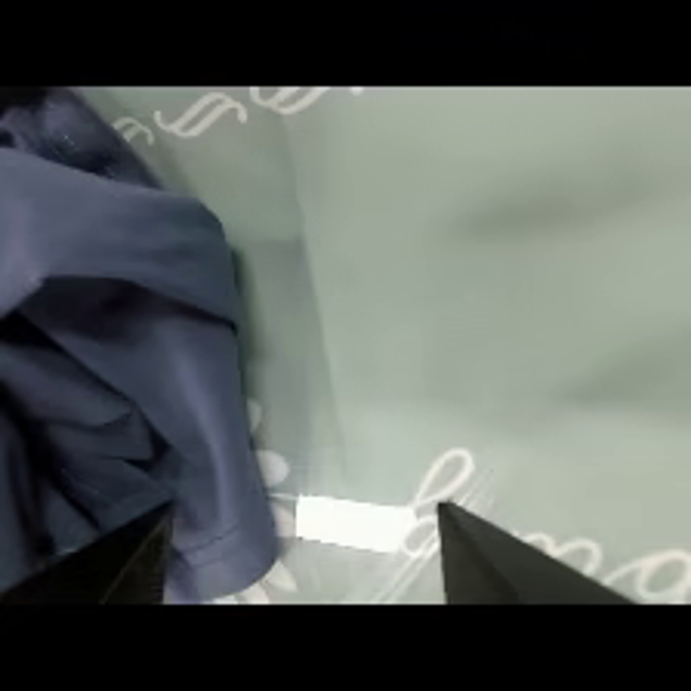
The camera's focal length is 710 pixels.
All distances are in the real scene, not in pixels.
The spot at pixel [242, 353] and the spot at pixel [53, 572] sit about 10.9 cm from each other.
Between the spot at pixel [300, 427] and the spot at pixel [575, 581], the distance is 11.1 cm.
Out of the spot at pixel [161, 513] and the spot at pixel [53, 572], closest to the camera is the spot at pixel [53, 572].
In terms of distance to the camera, between the spot at pixel [316, 470] and the spot at pixel [575, 581] the larger belongs to the spot at pixel [316, 470].
Along the camera's viewing axis, the spot at pixel [242, 353] is 23.7 cm out.
